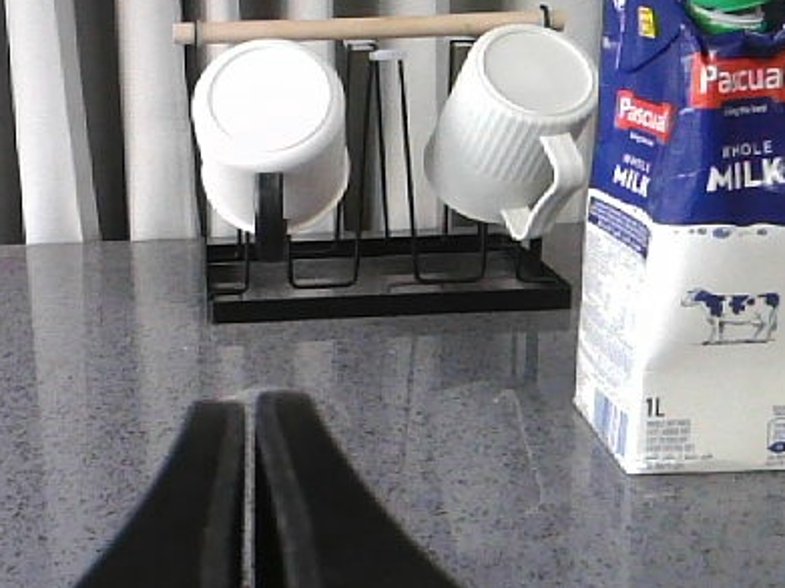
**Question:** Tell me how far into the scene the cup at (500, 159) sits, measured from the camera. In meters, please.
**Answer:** I'd say 0.557 meters.

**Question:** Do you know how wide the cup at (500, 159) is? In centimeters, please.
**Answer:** I'd estimate 8.2 centimeters.

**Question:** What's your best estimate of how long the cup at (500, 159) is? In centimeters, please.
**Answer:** Somewhere around 11.8 centimeters.

